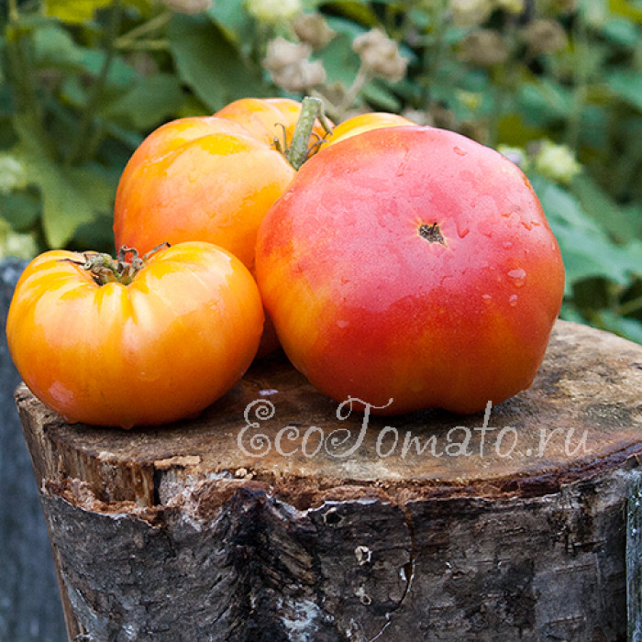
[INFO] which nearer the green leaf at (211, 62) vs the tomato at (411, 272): the tomato
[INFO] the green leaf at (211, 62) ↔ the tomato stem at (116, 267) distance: 31 cm
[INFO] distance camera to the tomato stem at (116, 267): 44 cm
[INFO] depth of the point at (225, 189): 46 cm
